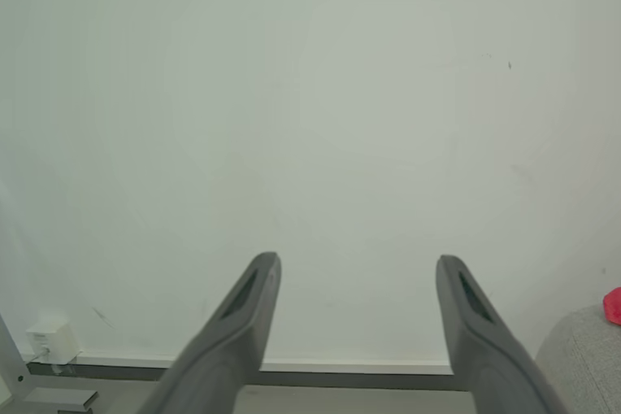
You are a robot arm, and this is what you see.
Can I get the width of the small white box at (55,346)? Answer: 0.094 m
Could you estimate how far the small white box at (55,346) is from the camera? Answer: 0.888 m
